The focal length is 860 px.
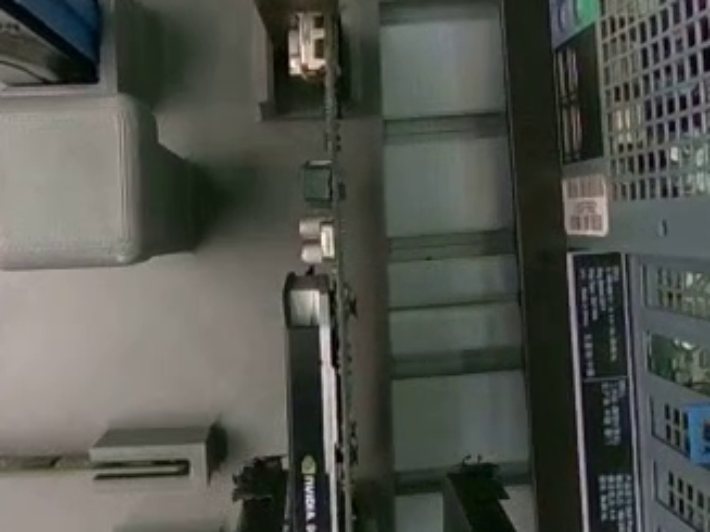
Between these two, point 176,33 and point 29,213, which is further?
point 176,33

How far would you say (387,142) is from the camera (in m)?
0.288

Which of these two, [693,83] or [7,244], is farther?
[693,83]

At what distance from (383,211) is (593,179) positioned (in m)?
0.071

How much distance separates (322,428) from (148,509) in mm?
102

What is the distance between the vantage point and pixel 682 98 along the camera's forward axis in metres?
0.187

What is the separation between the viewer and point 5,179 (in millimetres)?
138

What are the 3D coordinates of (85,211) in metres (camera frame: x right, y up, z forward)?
(-0.045, 0.009, 0.140)

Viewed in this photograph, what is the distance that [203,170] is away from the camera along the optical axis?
280mm

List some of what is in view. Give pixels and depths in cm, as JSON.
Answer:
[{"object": "gray tray", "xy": [44, 346], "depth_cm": 27.8}, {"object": "gpu", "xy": [318, 457], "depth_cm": 21.0}]

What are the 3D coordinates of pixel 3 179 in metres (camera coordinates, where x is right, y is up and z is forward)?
(-0.058, 0.014, 0.138)

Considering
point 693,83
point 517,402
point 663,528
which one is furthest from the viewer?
point 517,402

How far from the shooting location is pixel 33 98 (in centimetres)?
14.1

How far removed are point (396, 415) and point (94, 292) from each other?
10.9cm

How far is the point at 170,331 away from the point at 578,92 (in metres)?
0.149

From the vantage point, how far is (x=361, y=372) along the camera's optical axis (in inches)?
11.28

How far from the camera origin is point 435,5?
286mm

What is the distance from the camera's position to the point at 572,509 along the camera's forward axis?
28.1 centimetres
